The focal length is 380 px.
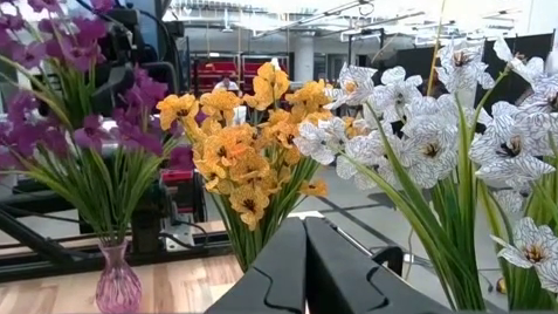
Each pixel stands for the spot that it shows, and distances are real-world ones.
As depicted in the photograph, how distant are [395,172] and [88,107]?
1.266ft

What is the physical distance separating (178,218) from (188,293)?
0.928 feet

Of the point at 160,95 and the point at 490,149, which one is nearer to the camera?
the point at 490,149

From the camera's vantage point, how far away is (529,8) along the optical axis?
4804mm

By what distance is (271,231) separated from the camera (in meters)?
0.363

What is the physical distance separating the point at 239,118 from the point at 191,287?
14.45 inches

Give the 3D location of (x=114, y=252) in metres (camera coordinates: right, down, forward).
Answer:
(-0.228, 0.132, 0.507)

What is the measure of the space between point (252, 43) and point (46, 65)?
4.954m

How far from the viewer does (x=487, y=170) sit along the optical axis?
7.62 inches

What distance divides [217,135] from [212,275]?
15.57 inches

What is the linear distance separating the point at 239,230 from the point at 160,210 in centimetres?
36.8

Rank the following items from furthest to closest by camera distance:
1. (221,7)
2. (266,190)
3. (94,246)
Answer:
(221,7), (94,246), (266,190)

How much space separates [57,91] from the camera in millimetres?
455

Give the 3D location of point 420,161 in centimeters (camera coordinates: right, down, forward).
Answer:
(8.7, 0.3, 23.4)

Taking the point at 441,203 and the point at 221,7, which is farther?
the point at 221,7

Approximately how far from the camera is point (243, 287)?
6.4cm

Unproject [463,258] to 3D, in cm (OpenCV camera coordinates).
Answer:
(11.3, 6.2, 23.2)

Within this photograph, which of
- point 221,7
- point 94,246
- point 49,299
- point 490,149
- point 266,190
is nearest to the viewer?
point 490,149

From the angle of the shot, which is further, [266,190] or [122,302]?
[122,302]

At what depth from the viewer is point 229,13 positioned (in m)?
5.051

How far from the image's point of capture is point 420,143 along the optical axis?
23.5cm

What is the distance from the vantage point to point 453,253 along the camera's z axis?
23.4 centimetres

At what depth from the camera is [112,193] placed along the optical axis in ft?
1.616
